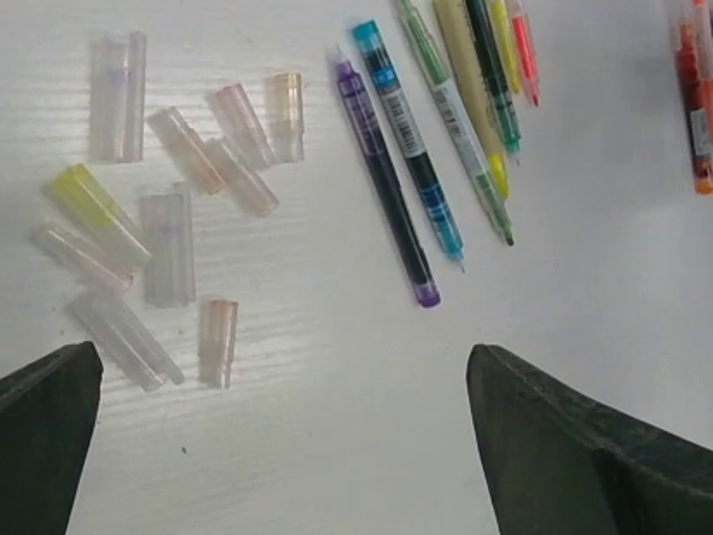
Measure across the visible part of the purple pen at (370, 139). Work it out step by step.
Real size ≈ 11.9 cm
Opposite edges: (338, 50), (431, 305)
Apparent size = √((431 - 338)² + (305 - 50)²) = 271 px
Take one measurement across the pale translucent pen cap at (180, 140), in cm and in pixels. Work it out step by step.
Real size ≈ 3.4 cm
Opposite edges: (161, 111), (216, 193)
Apparent size = √((216 - 161)² + (193 - 111)²) = 99 px
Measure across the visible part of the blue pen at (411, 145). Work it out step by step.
Real size ≈ 11.5 cm
Opposite edges: (362, 25), (459, 262)
Apparent size = √((459 - 362)² + (262 - 25)²) = 256 px
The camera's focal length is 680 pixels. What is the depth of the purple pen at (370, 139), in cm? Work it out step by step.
Depth = focal length × real size / apparent size = 680 × 11.9 / 271 = 29.9 cm
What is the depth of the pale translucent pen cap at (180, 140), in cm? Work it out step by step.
Depth = focal length × real size / apparent size = 680 × 3.4 / 99 = 23.4 cm
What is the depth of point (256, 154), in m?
0.256
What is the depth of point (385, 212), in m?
0.293
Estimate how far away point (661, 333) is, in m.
0.437
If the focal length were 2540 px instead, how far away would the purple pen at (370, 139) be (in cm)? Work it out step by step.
Depth = focal length × real size / apparent size = 2540 × 11.9 / 271 = 111.5 cm
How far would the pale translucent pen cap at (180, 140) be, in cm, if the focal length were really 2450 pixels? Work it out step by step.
Depth = focal length × real size / apparent size = 2450 × 3.4 / 99 = 84.1 cm
